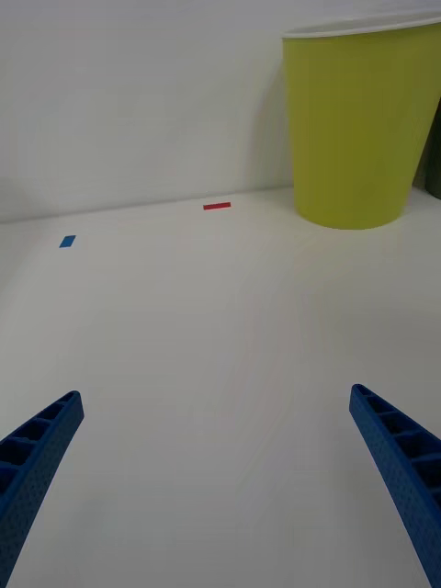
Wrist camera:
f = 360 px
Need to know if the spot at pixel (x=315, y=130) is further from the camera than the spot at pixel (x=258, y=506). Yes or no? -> yes
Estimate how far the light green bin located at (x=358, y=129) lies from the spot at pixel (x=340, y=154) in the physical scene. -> 3 centimetres
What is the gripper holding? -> The gripper isn't holding anything.
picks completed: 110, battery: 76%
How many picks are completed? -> 110 picks are completed.
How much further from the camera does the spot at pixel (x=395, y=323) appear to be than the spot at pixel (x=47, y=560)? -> 13 centimetres
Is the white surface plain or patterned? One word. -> Plain
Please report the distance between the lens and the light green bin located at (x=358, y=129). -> 40 centimetres
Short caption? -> Open gripper facing a yellow-green cup
